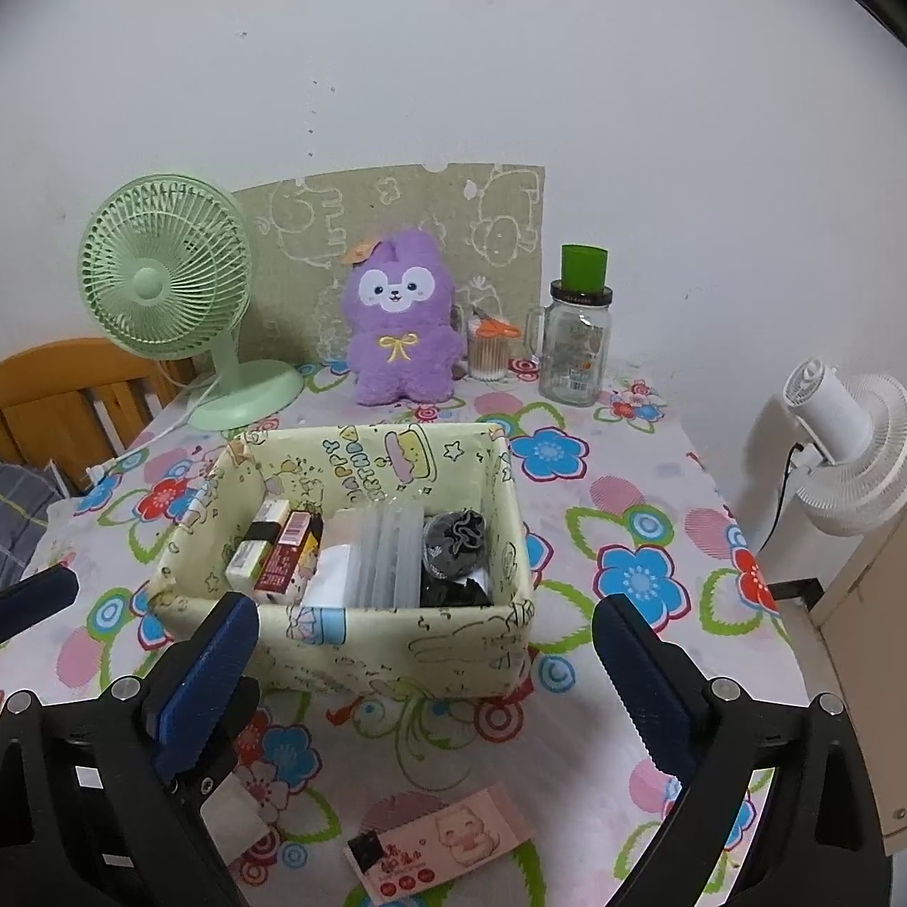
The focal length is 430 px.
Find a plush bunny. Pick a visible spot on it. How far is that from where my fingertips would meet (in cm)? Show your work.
Where the fingertips would meet: pixel (428, 595), depth ≈ 12.9 cm
Plush bunny: pixel (402, 321), depth ≈ 46.9 cm
Forward = object depth − fingertip depth = 46.9 − 12.9 = 34.0 cm
Right of the fingertips ≈ -2.6 cm
Down from the fingertips ≈ -21.5 cm
Total distance = √(forward² + right² + down²) = √(34.0² + (-2.6)² + (-21.5)²) = 40.3 cm
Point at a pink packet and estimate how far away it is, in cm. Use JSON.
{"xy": [441, 844], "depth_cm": 15.9}
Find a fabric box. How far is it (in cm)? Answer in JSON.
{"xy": [358, 641], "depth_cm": 18.0}
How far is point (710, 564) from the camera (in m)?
0.294
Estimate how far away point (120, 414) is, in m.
0.677
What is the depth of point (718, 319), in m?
0.519
